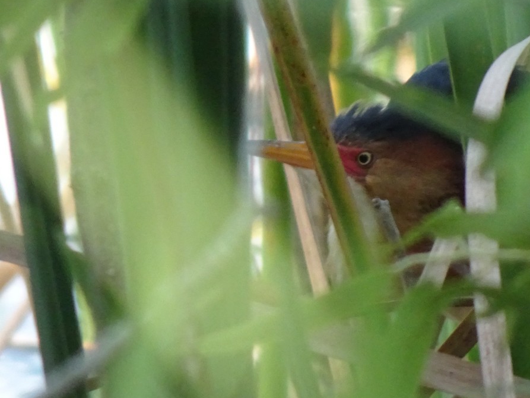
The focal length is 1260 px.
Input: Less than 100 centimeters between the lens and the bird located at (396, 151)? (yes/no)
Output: yes
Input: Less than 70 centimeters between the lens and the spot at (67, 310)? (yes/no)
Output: yes
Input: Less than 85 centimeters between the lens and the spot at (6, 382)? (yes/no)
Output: yes
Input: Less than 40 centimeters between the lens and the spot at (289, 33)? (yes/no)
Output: yes
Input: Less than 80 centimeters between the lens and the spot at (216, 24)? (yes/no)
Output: yes
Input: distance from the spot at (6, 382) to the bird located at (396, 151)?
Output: Around 22.8 centimeters.
